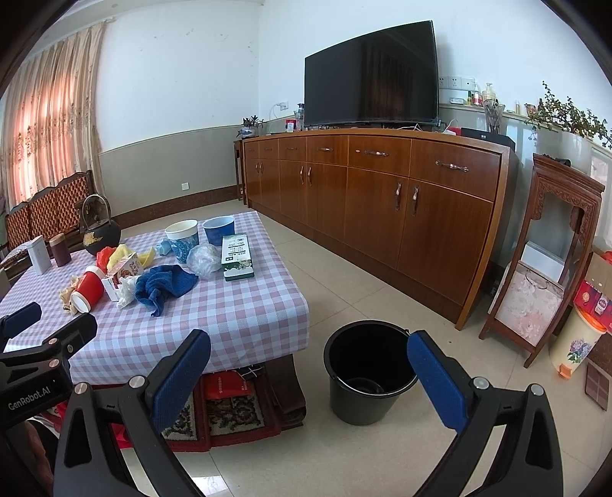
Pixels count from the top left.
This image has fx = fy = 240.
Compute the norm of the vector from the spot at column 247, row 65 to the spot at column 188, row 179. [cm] 169.4 cm
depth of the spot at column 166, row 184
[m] 2.313 m
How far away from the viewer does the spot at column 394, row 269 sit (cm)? 111.0 cm
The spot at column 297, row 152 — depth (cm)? 147.4 cm
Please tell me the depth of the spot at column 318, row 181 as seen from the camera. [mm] 1403 mm
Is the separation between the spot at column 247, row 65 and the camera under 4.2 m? yes
